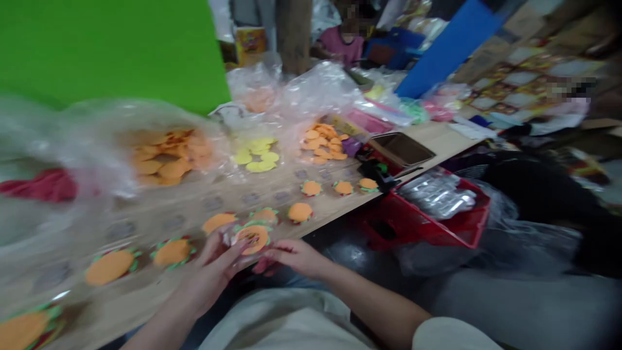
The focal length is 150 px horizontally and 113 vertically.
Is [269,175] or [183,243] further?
[269,175]

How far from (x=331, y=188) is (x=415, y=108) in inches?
44.72

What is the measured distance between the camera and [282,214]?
39.6 cm

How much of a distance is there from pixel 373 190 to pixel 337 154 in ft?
0.765

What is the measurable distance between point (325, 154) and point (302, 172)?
0.499ft

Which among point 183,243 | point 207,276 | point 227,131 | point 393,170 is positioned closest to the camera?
point 207,276

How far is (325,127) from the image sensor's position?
2.183 feet

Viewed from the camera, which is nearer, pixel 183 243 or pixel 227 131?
pixel 183 243

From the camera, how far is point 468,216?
2.267 feet

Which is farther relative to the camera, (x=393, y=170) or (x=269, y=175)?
(x=393, y=170)

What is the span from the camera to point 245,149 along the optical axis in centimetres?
52.3

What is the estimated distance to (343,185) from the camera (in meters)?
0.491

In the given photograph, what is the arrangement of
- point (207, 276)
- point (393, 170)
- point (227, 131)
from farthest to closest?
point (393, 170), point (227, 131), point (207, 276)

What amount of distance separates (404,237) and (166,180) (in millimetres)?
1036

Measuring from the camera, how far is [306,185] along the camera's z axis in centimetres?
46.8

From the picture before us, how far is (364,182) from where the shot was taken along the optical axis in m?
0.514

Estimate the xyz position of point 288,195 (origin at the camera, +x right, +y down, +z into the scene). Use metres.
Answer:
(-0.075, 0.083, 0.445)

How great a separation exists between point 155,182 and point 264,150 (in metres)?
0.325

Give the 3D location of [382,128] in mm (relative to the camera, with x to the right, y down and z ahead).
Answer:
(291, -256, 651)

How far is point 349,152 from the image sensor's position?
2.115 feet

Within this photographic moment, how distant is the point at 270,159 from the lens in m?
0.535

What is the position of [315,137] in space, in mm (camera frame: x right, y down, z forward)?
(4, -200, 626)

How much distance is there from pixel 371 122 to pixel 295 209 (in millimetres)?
535
